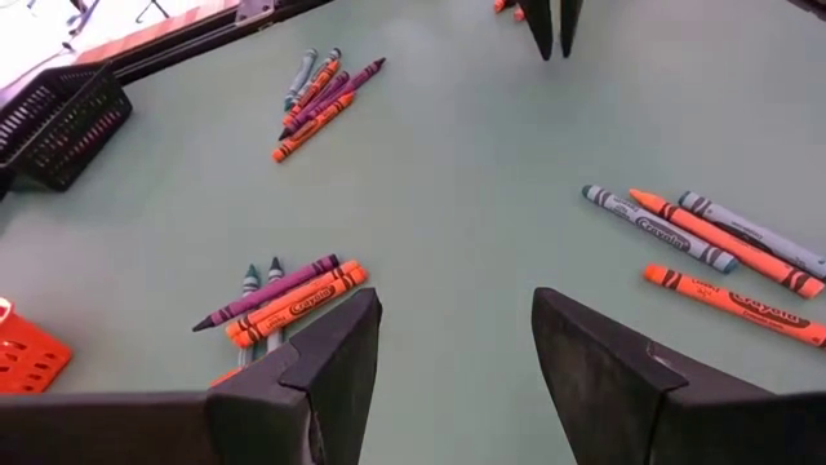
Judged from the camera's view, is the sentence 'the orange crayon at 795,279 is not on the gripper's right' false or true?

false

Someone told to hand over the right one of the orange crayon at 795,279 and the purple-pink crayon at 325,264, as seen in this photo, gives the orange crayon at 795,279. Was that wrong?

no

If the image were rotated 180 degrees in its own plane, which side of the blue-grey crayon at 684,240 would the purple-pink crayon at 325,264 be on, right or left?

right

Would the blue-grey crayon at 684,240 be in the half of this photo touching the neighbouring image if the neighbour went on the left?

no

